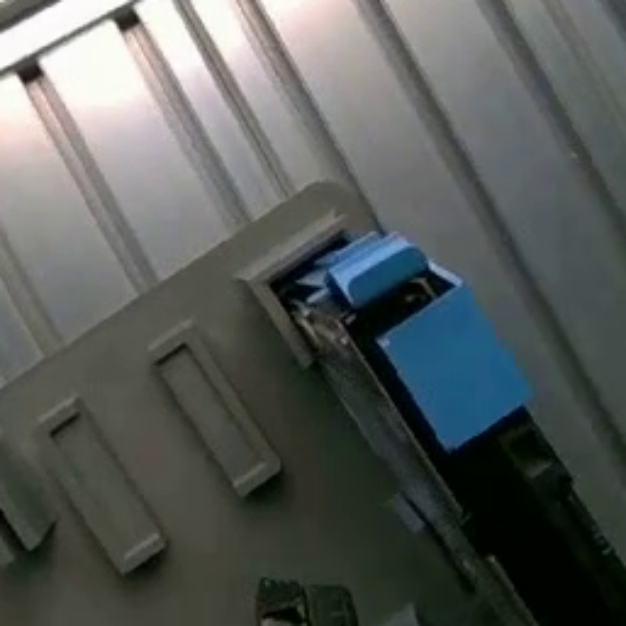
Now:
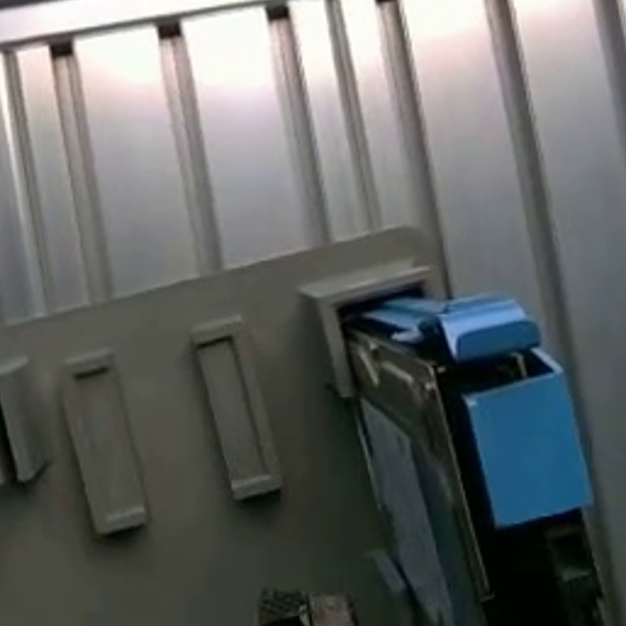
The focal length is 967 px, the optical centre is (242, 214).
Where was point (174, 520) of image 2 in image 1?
[191, 535]
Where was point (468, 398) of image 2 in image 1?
[381, 339]
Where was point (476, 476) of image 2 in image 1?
[416, 408]
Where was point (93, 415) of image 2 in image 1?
[80, 463]
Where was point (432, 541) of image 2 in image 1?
[415, 478]
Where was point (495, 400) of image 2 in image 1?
[404, 333]
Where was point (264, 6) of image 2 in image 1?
[112, 18]
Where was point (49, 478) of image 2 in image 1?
[59, 537]
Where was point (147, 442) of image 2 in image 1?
[140, 470]
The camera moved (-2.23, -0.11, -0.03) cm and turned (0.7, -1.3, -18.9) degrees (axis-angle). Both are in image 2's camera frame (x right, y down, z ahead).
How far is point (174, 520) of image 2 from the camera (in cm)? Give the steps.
Same point in image 1: (191, 535)
Lens distortion: small
With the camera's turn undone = (191, 535) rotated by (-0.7, 1.3, 18.9) degrees = (109, 517)
Parallax in x = 109 - 174 = -65 px
Pixels from centre = 109 - 242 = -133 px
Depth = (focal length × move right - pixels from centre × move ahead) / parallax = (967 × (-2.23) - (-133) × (-0.03)) / (-65) = (-2156.41 - 3.99) / (-65) = -2160.4 / (-65) = 33.2 cm
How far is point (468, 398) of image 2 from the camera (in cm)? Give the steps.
Same point in image 1: (381, 339)
Lens distortion: small
With the camera's turn undone = (381, 339) rotated by (-0.7, 1.3, 18.9) degrees = (353, 393)
Parallax in x = 353 - 468 = -115 px
Pixels from centre = 353 - 242 = 111 px
Depth = (focal length × move right - pixels from centre × move ahead) / parallax = (967 × (-2.23) - 111 × (-0.03)) / (-115) = (-2156.41 - (-3.33)) / (-115) = -2153.08 / (-115) = 18.7 cm
